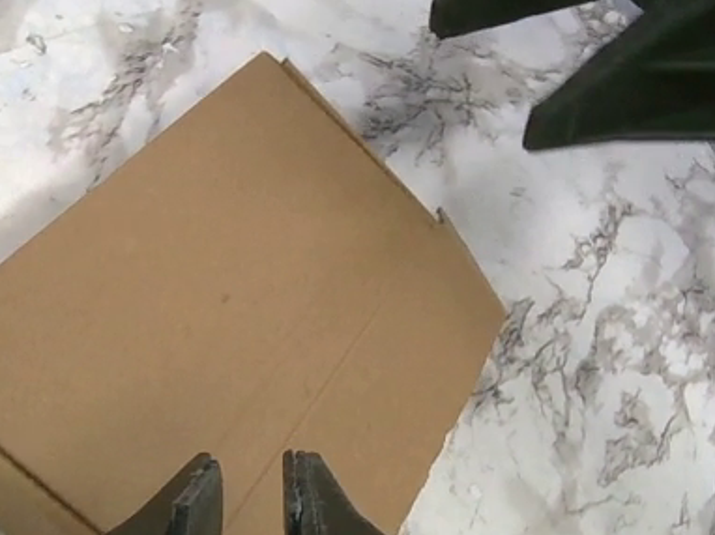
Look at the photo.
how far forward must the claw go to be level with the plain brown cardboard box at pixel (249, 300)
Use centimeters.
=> around 8.3 cm
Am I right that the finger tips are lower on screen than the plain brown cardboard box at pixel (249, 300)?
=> yes
